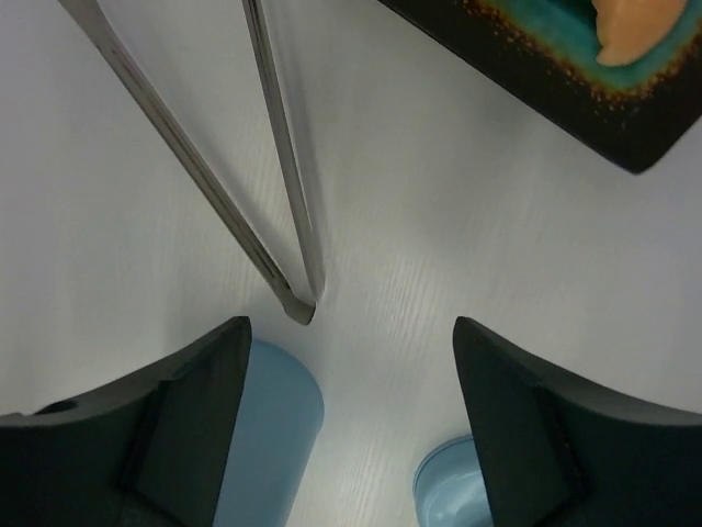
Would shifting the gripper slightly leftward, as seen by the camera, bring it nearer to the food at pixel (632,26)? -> no
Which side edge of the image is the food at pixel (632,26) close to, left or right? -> right
